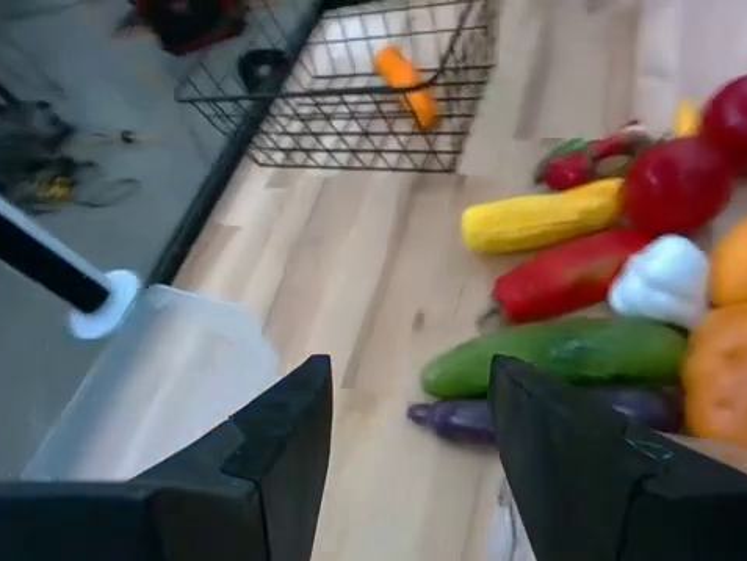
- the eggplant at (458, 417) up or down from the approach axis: down
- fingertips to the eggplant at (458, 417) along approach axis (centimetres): 18
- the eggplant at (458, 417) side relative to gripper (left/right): right
